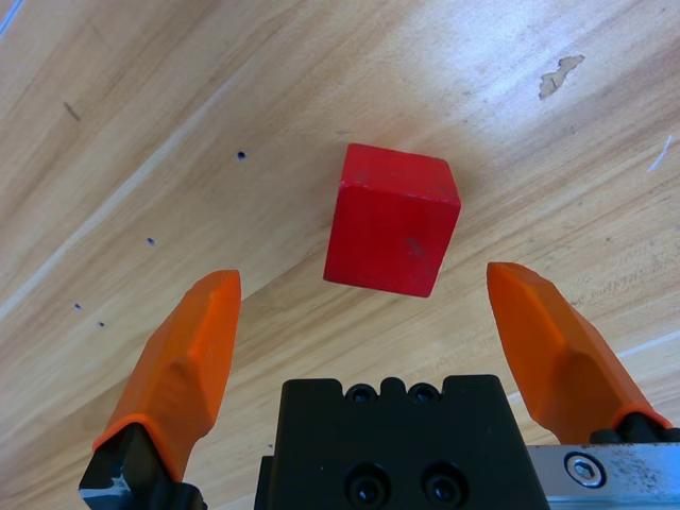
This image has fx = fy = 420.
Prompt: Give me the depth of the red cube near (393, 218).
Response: 13.7 cm.

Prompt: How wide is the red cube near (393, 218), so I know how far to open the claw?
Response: 3.9 cm.

